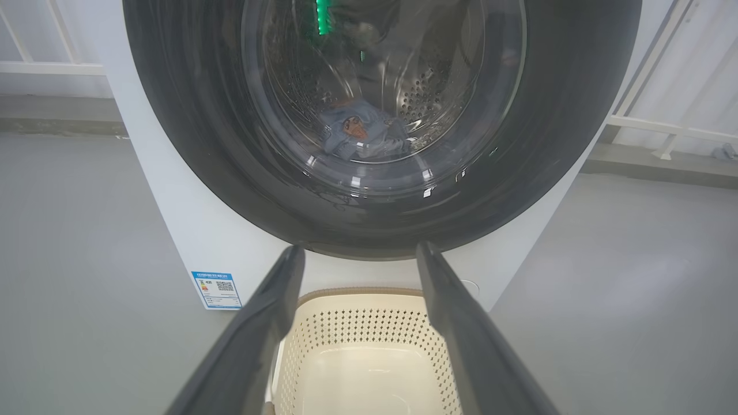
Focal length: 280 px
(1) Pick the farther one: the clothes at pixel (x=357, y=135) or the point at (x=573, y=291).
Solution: The point at (x=573, y=291).
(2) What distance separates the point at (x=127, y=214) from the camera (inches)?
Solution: 27.5in.
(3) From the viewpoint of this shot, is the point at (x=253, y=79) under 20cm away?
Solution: No.
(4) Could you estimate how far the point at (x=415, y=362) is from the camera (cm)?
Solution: 51.4cm.
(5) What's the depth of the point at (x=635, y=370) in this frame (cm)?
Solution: 53.4cm.
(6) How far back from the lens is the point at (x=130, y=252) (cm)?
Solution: 62.1cm.
